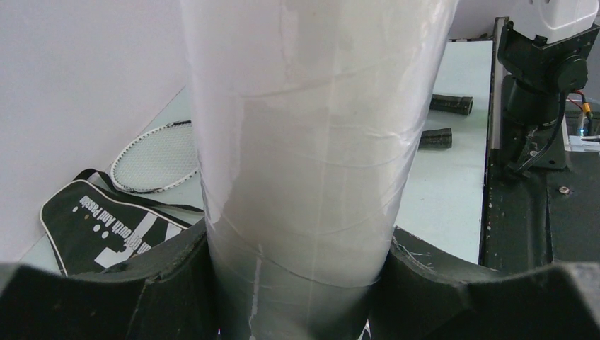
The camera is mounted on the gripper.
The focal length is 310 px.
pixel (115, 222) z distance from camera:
51.3 cm
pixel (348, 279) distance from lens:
8.0 cm
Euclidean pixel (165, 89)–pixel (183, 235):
79.6 cm
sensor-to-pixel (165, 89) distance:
79.0 cm
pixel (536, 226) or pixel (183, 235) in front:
Pixel (183, 235)
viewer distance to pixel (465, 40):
65.0 cm
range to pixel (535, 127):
41.4 cm
